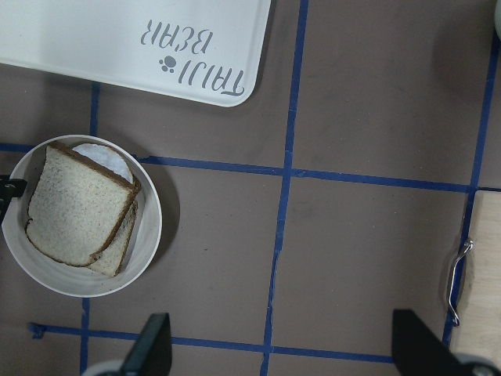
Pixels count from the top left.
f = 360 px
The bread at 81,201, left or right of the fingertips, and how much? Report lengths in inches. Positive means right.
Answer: -8.3
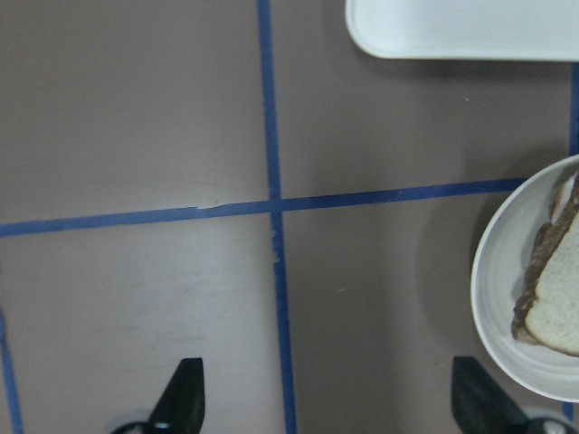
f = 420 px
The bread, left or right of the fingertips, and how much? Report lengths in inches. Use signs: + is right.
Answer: 7.1
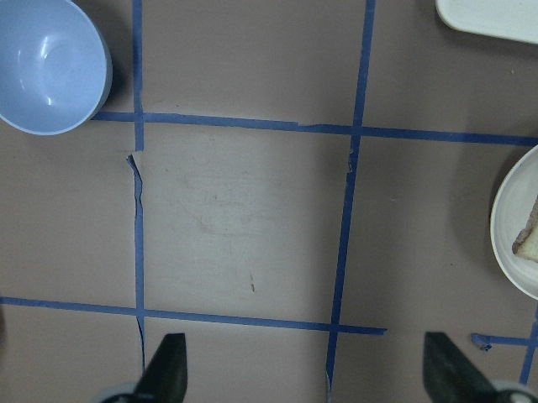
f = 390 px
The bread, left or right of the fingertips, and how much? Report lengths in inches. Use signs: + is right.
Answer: 10.3
